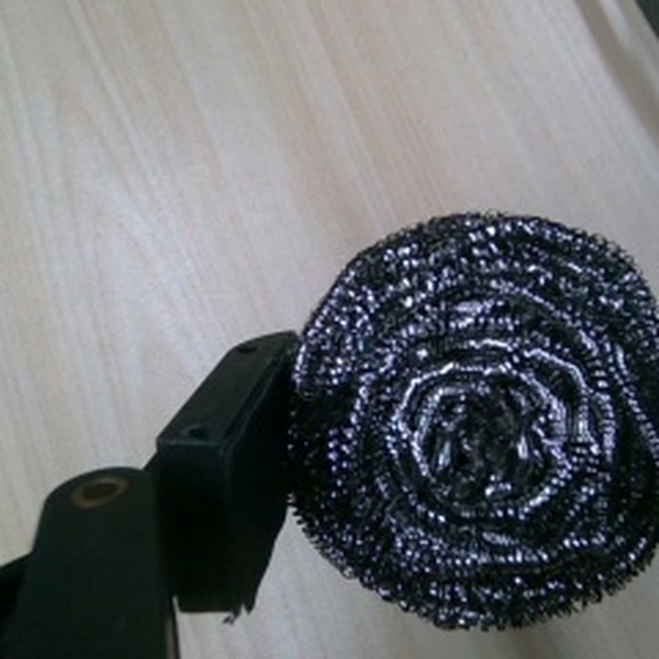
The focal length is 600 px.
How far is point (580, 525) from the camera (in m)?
0.068
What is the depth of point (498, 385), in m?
0.067
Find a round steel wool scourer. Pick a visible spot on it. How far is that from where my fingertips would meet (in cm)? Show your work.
Where the fingertips would meet: at (452, 363), depth ≈ 11.2 cm
Round steel wool scourer: at (484, 380), depth ≈ 6.7 cm
Forward = object depth − fingertip depth = 6.7 − 11.2 = -4.5 cm
Right of the fingertips ≈ 0.0 cm
Down from the fingertips ≈ -0.1 cm
Distance = √(forward² + right² + down²) = √((-4.5)² + 0.0² + (-0.1)²) = 4.5 cm
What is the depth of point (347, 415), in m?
0.071
